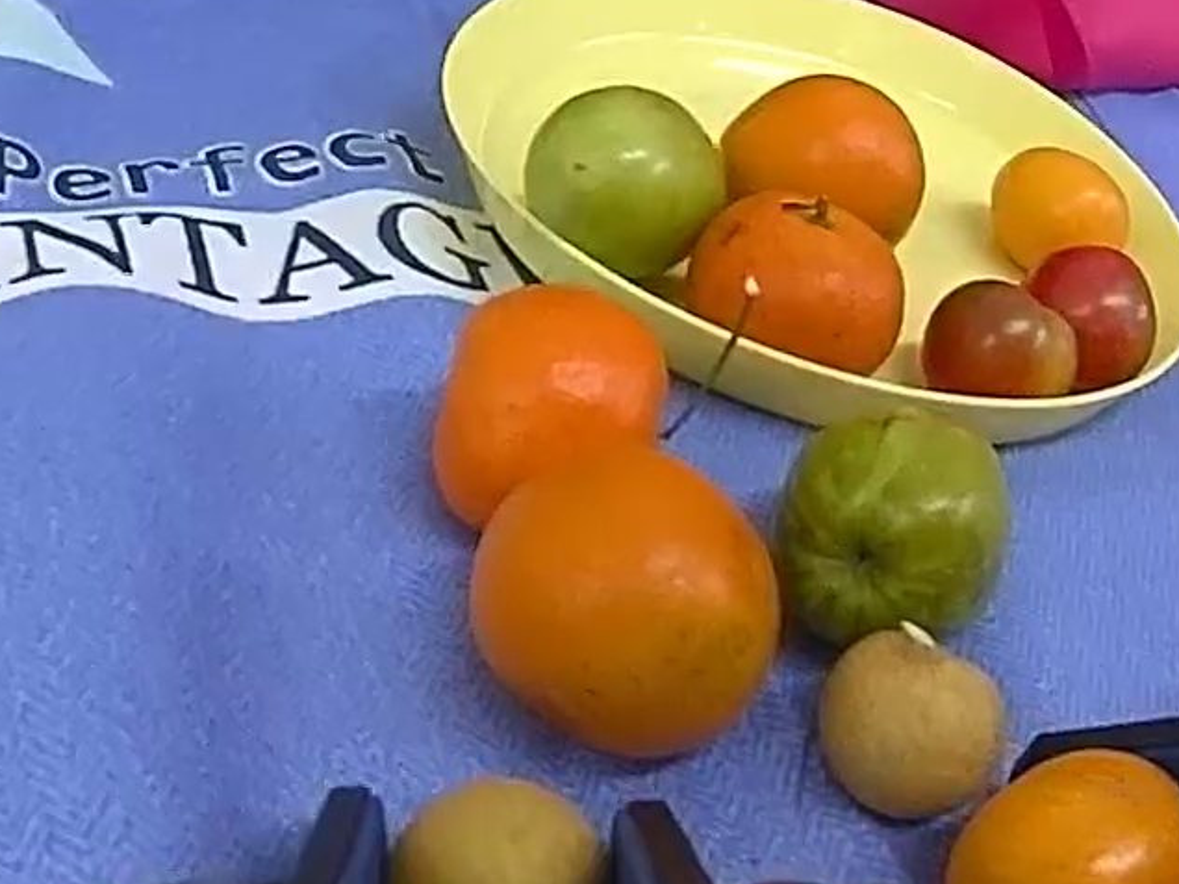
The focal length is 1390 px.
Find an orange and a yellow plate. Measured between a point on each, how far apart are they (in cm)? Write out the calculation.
Orange: at (616, 590), depth ≈ 17.2 cm
Yellow plate: at (709, 39), depth ≈ 36.9 cm
Gap across the image ≈ 14.7 cm
Depth gap = 36.9 − 17.2 = 19.7 cm
Straight-line distance = √(gap across the image² + depth gap²) = √(14.7² + 19.7²) = 24.6 cm
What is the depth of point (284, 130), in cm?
30.2
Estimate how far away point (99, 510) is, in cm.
20.4
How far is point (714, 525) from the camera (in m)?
0.178
